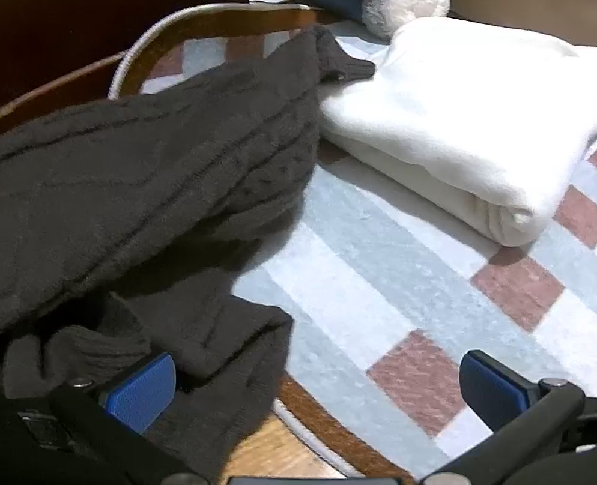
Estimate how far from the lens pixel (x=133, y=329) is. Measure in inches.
10.6in.
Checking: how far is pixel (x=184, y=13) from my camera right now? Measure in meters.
0.420m.
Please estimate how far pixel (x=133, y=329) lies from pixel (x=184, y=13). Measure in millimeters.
335mm.
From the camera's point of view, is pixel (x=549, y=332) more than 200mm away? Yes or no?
Yes.
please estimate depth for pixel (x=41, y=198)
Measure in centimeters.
26.3cm.
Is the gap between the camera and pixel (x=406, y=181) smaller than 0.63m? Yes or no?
Yes.
